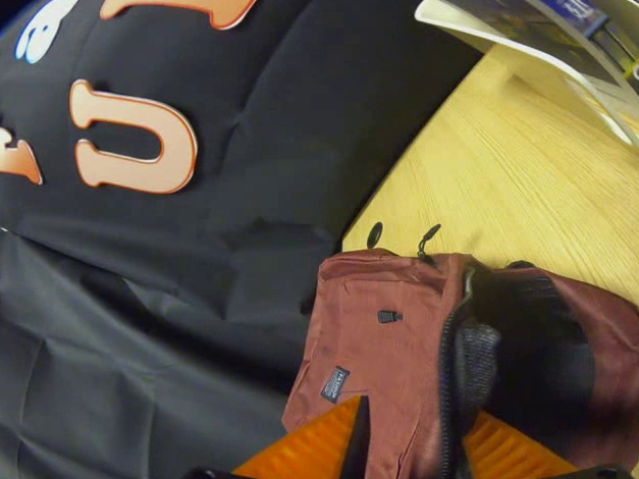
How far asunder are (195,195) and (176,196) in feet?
0.158

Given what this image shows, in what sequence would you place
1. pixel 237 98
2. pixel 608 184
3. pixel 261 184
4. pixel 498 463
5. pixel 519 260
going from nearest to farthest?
pixel 498 463
pixel 608 184
pixel 519 260
pixel 237 98
pixel 261 184

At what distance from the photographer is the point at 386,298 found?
32.0cm

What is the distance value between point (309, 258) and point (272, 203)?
191mm

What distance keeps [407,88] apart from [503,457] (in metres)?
0.581

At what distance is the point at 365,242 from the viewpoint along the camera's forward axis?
65.2cm

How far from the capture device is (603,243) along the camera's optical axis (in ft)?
0.603

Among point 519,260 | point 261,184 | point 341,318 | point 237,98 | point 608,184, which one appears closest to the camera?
point 608,184

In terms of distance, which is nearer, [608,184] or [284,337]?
[608,184]

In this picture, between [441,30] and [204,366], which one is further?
[204,366]

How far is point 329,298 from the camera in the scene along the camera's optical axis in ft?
1.366

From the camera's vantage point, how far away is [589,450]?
9.7cm

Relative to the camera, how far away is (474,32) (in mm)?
180

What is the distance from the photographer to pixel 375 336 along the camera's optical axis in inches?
12.62

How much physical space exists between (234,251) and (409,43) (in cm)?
65.3

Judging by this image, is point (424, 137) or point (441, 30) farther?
point (424, 137)

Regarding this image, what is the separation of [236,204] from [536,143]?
59.4 cm

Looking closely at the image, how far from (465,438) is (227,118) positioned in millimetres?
598

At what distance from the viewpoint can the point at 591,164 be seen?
0.214 metres

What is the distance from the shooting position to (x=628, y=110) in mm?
155

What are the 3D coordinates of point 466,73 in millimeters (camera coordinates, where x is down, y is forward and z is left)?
(-358, 488, -246)

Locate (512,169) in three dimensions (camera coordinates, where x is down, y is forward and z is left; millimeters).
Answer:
(-98, 320, -215)

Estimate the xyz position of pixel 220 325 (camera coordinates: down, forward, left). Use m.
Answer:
(0.239, 0.786, 0.261)
